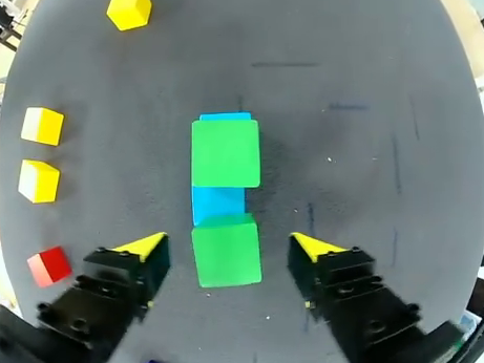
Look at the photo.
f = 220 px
Of the green cube located at (x=226, y=144) or the yellow cube located at (x=128, y=12), which would a left-moving sweep hit last?
1) the green cube 2) the yellow cube
Answer:
2)
Suppose the green cube located at (x=226, y=144) is rotated so it points at the yellow cube located at (x=128, y=12). Does it then point right or left in the camera's view?
1) left 2) right
Answer:
1)
